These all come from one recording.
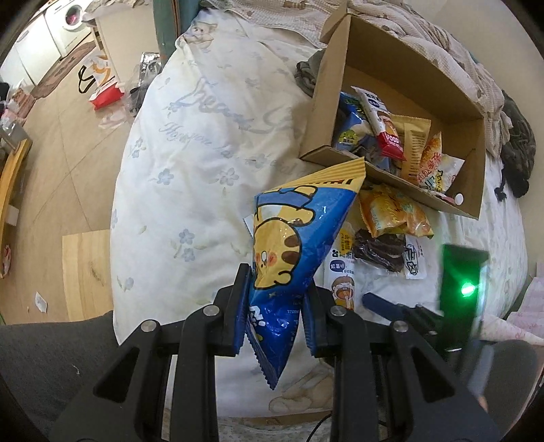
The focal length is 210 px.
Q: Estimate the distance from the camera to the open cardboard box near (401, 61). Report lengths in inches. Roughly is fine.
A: approximately 7in
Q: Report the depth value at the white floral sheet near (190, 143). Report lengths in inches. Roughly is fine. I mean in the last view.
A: approximately 9in
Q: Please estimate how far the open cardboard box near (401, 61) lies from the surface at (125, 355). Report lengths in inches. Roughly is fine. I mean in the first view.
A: approximately 15in
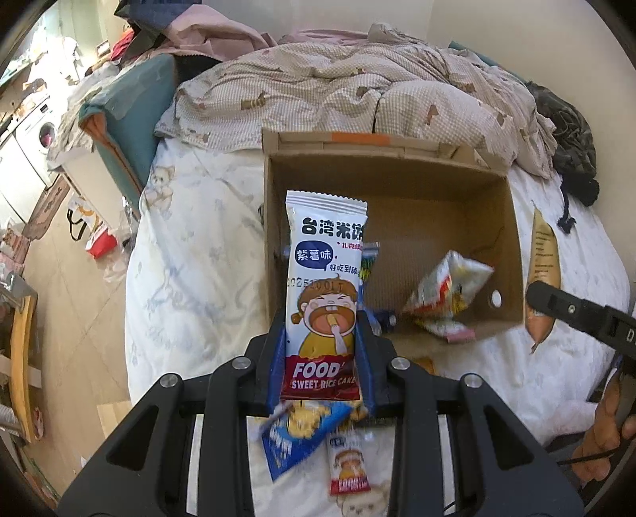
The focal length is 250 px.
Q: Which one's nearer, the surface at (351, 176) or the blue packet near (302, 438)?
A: the blue packet near (302, 438)
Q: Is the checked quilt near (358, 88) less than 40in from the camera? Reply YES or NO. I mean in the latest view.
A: YES
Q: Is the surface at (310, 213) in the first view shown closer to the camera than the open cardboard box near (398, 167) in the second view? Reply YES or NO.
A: YES
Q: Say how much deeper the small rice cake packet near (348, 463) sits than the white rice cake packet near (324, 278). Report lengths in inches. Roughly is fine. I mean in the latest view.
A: approximately 3in
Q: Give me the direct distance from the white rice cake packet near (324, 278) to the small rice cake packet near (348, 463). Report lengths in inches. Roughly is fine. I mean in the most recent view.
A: approximately 9in
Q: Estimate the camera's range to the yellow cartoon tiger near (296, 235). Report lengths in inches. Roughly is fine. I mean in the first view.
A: approximately 3in
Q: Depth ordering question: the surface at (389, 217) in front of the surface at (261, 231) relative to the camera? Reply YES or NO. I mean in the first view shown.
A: NO
